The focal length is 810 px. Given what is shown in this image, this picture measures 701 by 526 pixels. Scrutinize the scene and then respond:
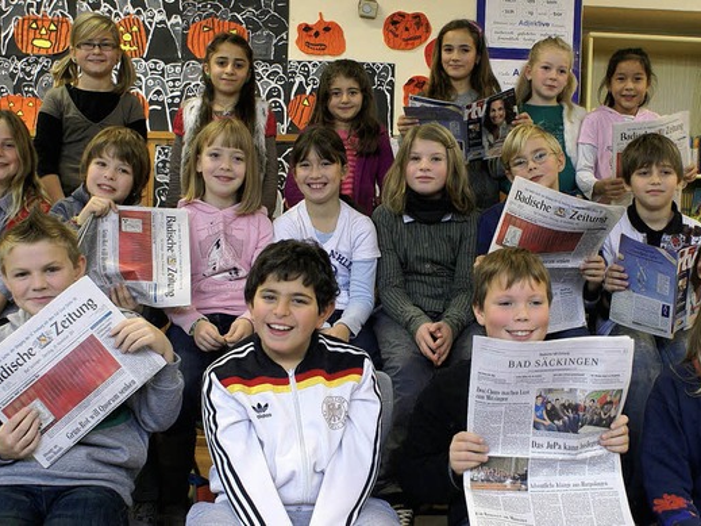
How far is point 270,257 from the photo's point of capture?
1.87 meters

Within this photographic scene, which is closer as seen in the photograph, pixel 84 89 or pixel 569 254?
pixel 569 254

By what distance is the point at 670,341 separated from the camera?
2.39m

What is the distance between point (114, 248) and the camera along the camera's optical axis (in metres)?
2.35

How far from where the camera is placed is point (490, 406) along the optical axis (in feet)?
5.65

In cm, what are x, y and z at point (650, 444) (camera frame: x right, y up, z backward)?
(69, -42, -186)

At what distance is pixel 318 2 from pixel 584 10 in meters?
1.60

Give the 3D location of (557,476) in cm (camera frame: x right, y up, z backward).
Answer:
(44, -46, -173)

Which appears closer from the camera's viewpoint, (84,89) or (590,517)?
(590,517)

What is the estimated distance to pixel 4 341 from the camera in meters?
1.72

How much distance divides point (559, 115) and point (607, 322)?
993mm

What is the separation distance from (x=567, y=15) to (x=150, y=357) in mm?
3715

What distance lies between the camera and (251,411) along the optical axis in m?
1.73

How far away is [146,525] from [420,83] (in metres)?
3.09

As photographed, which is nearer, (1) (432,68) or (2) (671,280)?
(2) (671,280)

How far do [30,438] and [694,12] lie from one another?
179 inches

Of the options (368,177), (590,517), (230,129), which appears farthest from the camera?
(368,177)

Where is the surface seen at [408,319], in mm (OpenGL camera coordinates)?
(175, -170, -2432)

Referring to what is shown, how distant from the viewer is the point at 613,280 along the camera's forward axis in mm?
2394

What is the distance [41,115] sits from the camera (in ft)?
10.0

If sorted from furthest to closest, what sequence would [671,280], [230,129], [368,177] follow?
[368,177] > [230,129] > [671,280]

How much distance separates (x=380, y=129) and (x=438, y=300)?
88cm

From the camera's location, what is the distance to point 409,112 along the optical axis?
115 inches
